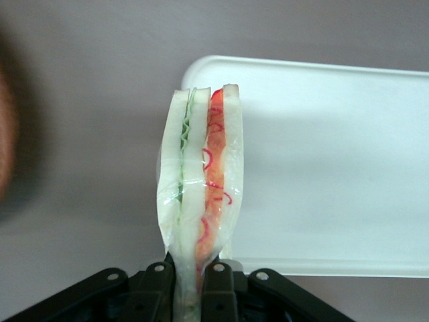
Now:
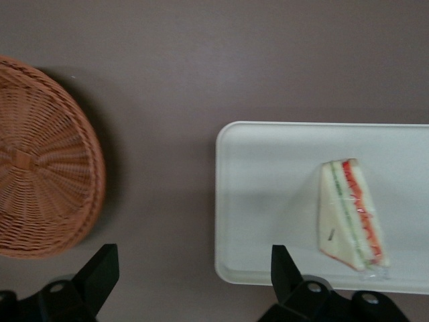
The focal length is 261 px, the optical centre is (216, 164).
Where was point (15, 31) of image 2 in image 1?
out of view
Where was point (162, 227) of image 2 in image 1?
[112, 206]
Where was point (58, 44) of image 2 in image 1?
out of view
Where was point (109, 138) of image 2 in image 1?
[28, 77]
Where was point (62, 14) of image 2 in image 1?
out of view
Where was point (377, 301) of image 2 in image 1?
on the gripper
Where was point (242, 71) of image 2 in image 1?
out of view
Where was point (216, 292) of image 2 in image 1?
hidden
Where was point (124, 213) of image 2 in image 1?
[57, 187]
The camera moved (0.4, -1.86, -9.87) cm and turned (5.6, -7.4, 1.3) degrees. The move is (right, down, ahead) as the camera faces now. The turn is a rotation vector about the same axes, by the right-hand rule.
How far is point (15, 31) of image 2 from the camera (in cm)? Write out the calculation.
In image 1: out of view, so can't triangulate
Depth by eye: about 36.5 cm
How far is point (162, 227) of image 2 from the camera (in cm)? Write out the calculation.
In image 1: (112, 206)
Lens distortion: small
Without the rotation = (112, 206) rotated by (-5.6, 7.4, -1.3) degrees = (149, 232)
Parallax in x = 149 - 162 = -13 px
Pixels from centre = 149 - 216 = -67 px
Depth = (focal length * move right - pixels from centre * move ahead) / parallax = (261 * 0.4 - (-67) * (-9.87)) / (-13) = (104.4 - 661.29) / (-13) = -556.89 / (-13) = 42.8 cm
